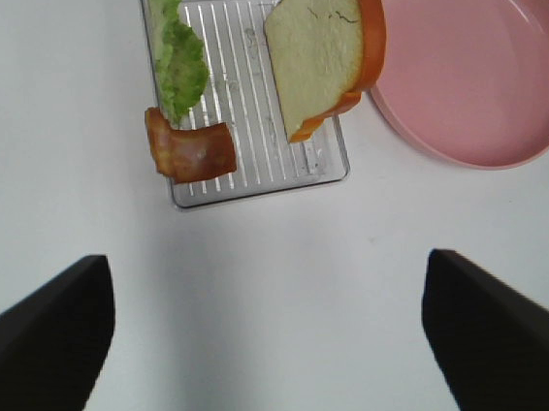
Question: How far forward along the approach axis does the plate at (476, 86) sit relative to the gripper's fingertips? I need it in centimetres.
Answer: Looks like 33.6cm.

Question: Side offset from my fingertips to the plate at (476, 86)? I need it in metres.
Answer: 0.199m right, roughly.

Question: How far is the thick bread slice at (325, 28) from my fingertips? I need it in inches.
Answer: 9.2in away.

